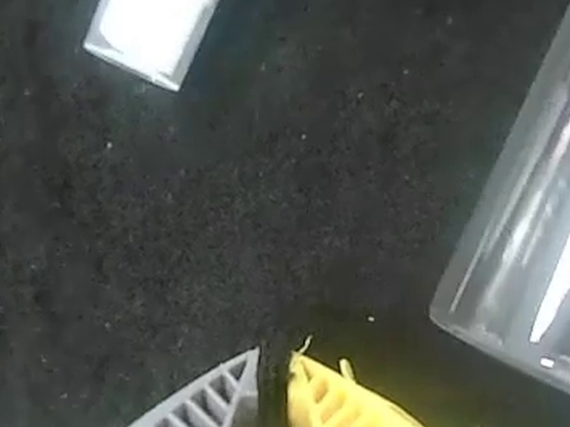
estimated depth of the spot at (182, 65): 13.8 centimeters
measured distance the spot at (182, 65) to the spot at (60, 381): 6.5 centimeters
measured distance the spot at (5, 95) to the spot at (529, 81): 10.3 centimeters
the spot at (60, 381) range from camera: 14.5 centimeters
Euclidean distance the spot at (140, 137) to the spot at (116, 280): 2.8 centimeters
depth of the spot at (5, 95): 15.5 centimeters
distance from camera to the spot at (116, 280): 14.4 centimeters
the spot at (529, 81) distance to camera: 13.0 centimeters
